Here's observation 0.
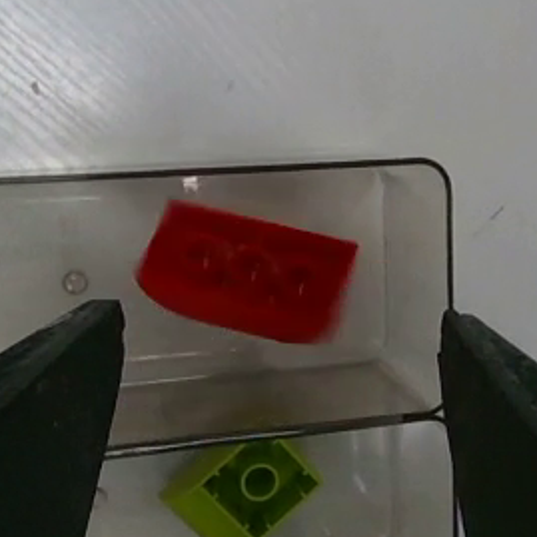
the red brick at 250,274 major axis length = 6.5 centimetres
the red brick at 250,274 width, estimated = 3.6 centimetres
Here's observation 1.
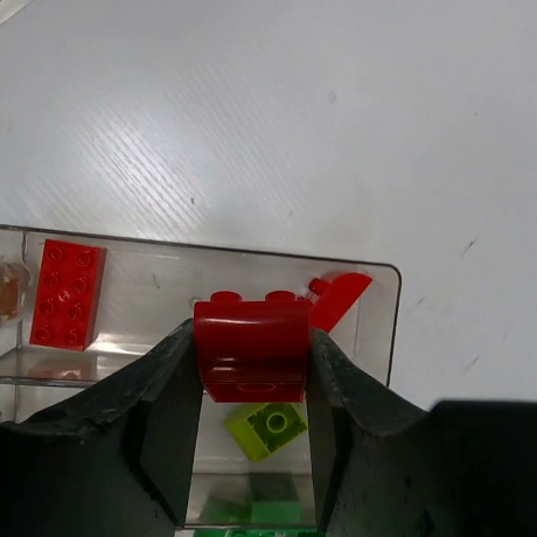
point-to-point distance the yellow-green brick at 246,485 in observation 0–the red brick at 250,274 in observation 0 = 7.7 centimetres
